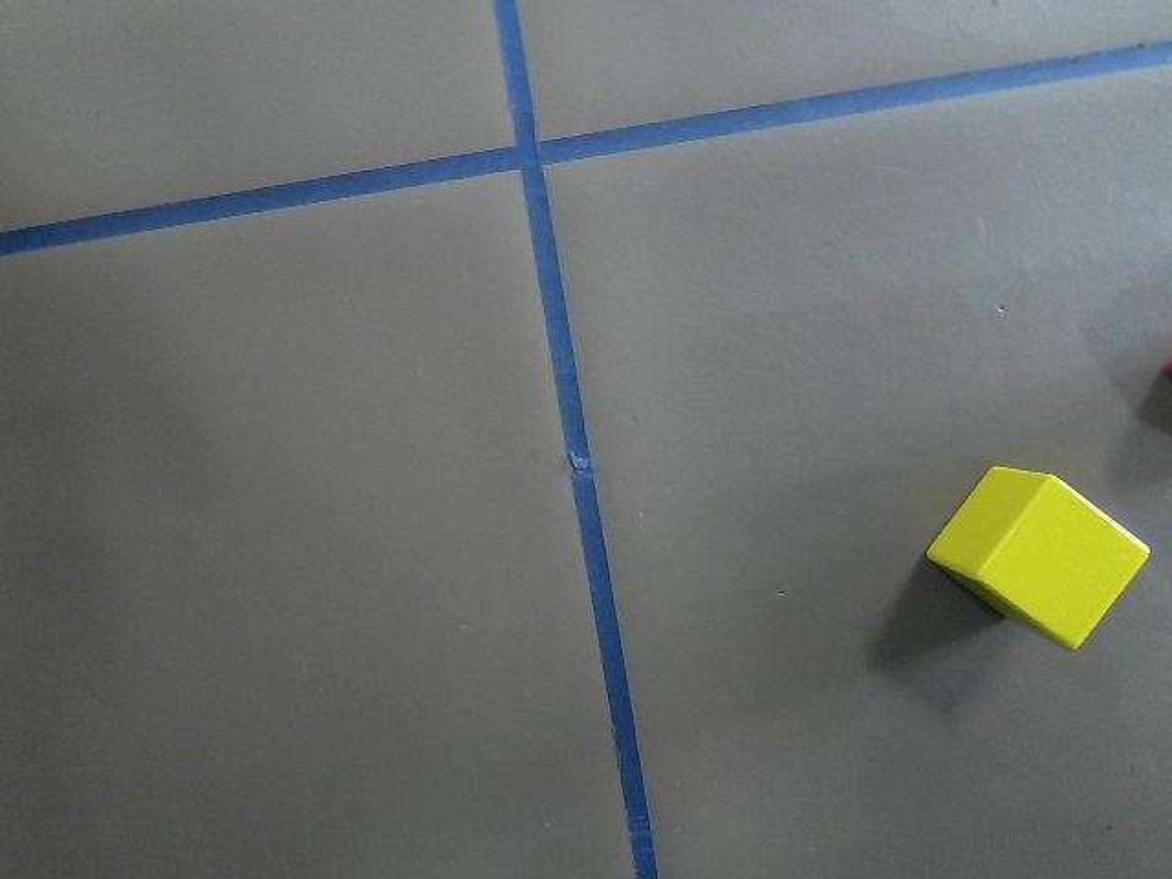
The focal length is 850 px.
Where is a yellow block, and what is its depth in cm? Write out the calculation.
Location: (1028, 541)
Endpoints: (996, 609), (1080, 496)
Apparent span = sqrt((1080 - 996)**2 + (609 - 496)**2) = 141 px
Real span ~ 5.3 cm
Distance from the camera = focal length * real span / apparent span = 850 * 5.3 / 141 = 32.0 cm
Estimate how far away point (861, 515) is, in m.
0.369
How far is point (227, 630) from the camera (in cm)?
37.2
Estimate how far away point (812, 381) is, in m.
0.367
